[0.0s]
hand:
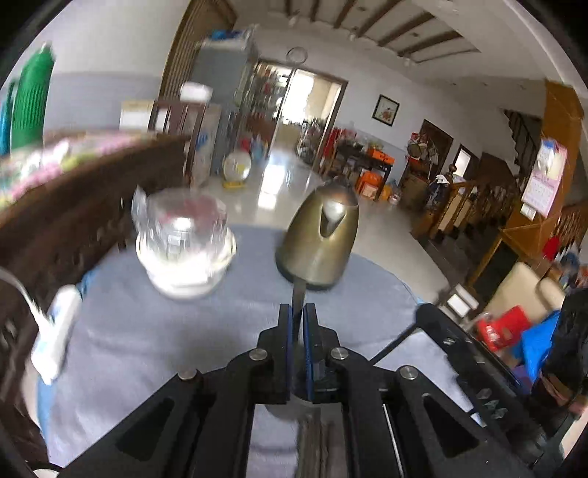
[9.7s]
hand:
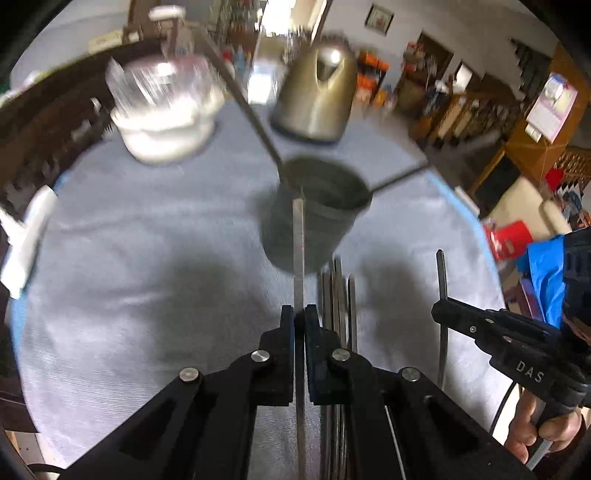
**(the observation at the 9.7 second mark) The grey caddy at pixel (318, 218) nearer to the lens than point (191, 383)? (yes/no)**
No.

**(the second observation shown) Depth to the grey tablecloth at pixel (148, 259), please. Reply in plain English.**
The camera sees the grey tablecloth at pixel (148, 259) at a depth of 0.20 meters.

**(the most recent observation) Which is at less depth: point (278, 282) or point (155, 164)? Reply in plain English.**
Of the two, point (278, 282) and point (155, 164), the one nearest the camera is point (278, 282).

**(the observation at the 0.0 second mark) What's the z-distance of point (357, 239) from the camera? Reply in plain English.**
The camera is separated from point (357, 239) by 2.32 meters.

